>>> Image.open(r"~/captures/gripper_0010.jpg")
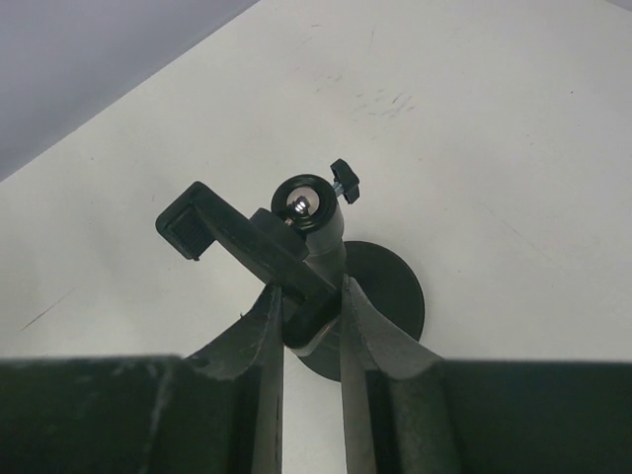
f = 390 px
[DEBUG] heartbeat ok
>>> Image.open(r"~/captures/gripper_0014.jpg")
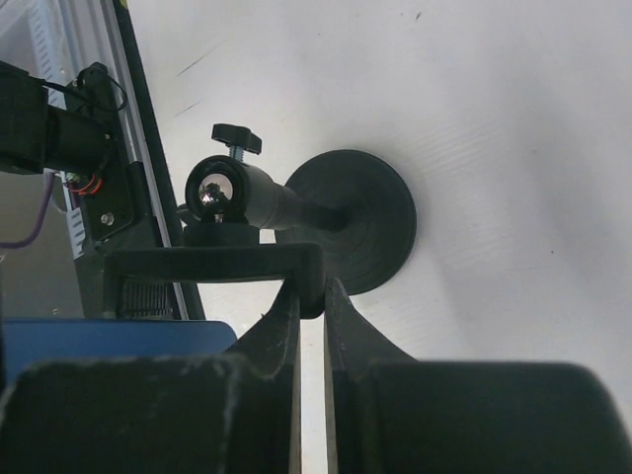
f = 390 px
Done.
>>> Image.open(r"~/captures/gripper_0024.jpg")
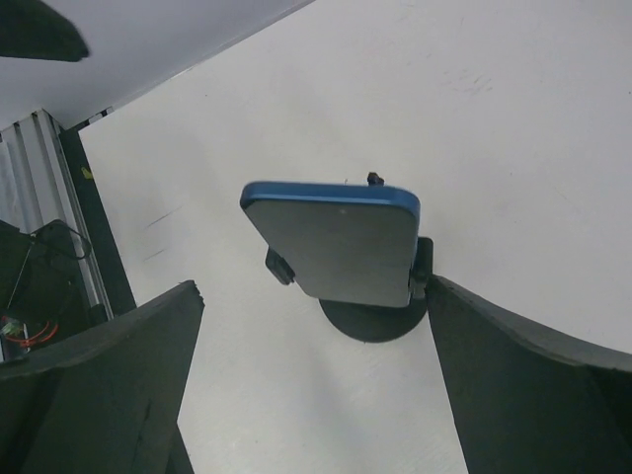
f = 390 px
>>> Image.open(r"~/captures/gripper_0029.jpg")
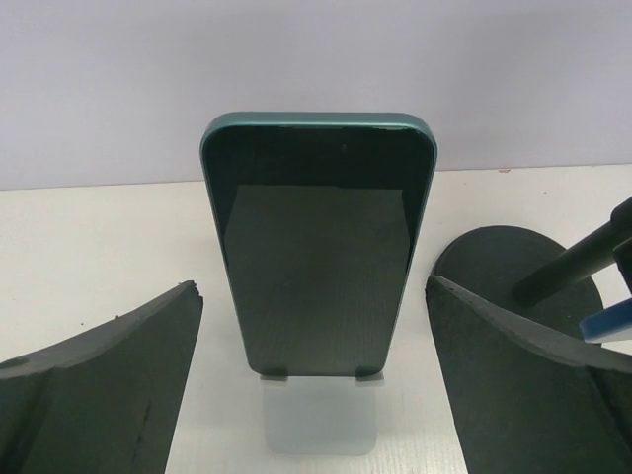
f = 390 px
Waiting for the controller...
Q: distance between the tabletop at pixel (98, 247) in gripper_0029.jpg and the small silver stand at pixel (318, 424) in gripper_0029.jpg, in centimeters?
Approx. 20.0 centimetres
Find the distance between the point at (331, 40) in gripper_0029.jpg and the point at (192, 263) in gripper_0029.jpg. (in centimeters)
Approx. 17.1 centimetres
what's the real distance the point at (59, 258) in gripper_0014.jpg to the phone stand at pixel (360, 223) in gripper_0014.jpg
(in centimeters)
Approx. 38.4 centimetres
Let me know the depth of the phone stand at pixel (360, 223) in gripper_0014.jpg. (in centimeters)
Approx. 29.5 centimetres
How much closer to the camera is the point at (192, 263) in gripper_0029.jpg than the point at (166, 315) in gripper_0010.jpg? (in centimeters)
6.2 centimetres
